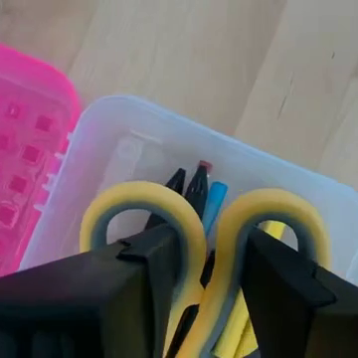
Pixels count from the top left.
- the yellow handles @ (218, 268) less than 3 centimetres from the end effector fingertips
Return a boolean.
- true
